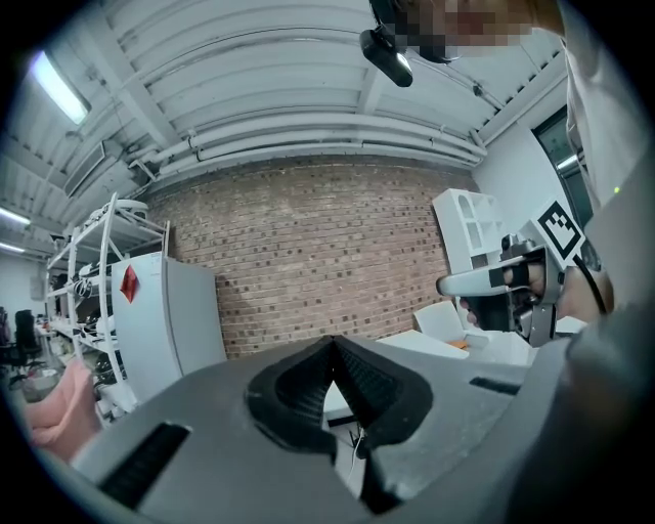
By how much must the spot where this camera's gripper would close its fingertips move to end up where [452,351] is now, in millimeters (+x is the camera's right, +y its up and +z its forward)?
(725, -487, 578)

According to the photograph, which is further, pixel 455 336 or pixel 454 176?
pixel 454 176

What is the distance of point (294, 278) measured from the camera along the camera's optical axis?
1187 millimetres

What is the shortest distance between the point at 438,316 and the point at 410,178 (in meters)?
1.470

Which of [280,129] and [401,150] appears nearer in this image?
[280,129]

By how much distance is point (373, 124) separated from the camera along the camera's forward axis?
105.9 centimetres

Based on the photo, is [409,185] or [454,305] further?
[409,185]

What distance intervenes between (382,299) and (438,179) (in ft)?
5.462

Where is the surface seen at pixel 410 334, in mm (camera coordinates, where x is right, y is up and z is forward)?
(678, -612, 1119)

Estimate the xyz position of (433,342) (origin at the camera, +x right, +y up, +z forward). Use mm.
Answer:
(721, -567, 873)

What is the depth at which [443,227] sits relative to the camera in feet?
4.394

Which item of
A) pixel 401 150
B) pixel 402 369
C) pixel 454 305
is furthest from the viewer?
pixel 401 150

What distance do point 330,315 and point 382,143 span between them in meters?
1.743

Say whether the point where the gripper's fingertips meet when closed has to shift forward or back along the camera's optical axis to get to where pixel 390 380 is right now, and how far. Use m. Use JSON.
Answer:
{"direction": "back", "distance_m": 0.052}

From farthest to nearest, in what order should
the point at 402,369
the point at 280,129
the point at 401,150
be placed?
the point at 401,150
the point at 280,129
the point at 402,369

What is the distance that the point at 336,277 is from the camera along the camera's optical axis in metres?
1.228

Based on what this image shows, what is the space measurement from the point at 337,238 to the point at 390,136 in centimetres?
118.1

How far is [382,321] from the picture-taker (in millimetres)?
1214

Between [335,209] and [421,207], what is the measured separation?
938mm

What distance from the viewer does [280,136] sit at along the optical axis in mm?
1078

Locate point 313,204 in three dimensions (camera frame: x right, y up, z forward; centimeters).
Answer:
(-13.3, 49.3, 130.3)

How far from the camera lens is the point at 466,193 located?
119.1 centimetres

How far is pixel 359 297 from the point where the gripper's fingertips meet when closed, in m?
1.169

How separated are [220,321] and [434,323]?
1.819m

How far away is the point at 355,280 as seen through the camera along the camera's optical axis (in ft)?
4.077

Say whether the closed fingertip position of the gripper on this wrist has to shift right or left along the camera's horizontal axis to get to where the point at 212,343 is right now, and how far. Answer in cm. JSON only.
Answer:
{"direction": "left", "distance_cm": 80.7}

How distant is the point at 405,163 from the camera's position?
5.034ft
